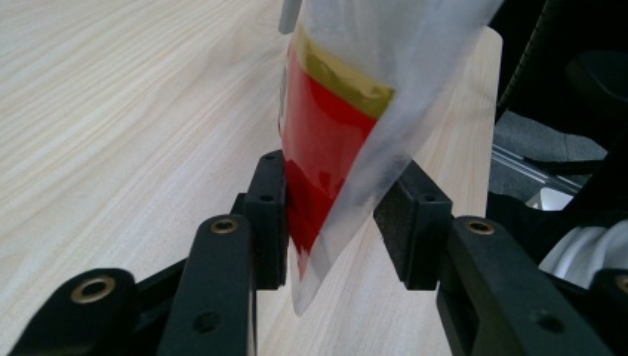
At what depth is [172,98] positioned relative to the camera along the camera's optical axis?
0.248 meters

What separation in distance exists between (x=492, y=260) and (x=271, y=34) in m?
0.318

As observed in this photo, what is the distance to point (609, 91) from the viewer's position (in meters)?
0.287

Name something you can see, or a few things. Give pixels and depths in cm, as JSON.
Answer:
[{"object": "bag", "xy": [333, 134], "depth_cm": 7.3}]

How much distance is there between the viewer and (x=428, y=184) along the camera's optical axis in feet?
0.290

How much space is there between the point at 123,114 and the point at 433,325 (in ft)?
0.812

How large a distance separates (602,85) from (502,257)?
336 mm

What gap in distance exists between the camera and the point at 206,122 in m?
0.241

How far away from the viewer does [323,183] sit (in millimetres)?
81

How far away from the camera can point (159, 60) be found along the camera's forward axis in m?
0.270

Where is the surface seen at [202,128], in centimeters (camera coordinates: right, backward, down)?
(-8.2, -23.7, -3.7)

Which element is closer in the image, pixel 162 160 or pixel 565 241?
pixel 162 160

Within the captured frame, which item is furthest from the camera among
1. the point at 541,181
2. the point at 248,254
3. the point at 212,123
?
the point at 541,181

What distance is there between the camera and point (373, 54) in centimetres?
6.0

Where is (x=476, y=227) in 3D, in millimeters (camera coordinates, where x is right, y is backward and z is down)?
(39, -76, 12)

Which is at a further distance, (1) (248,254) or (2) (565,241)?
(2) (565,241)

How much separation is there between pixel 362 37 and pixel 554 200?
1.282 metres

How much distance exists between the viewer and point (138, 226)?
0.185m
